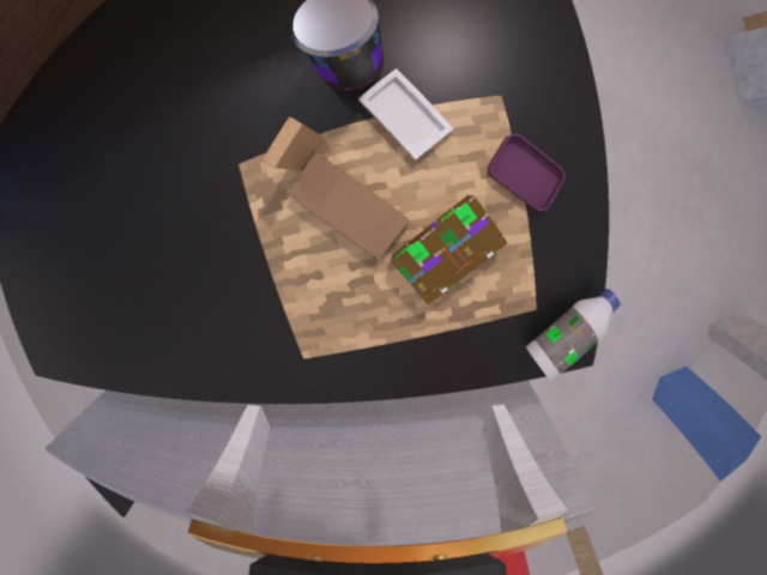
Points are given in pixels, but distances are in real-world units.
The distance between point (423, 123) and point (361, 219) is 12.6 centimeters.
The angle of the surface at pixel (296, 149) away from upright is 0°.
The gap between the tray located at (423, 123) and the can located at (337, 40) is 0.8 centimeters.
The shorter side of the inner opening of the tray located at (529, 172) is 5.6 centimeters.
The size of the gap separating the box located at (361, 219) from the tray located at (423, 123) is 5.7 centimeters.
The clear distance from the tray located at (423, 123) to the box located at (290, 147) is 5.8 centimeters.
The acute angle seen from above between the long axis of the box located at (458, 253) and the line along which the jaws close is 41°.
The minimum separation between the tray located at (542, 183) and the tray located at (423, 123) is 5.5 centimeters.
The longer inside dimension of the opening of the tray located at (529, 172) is 8.2 centimeters.
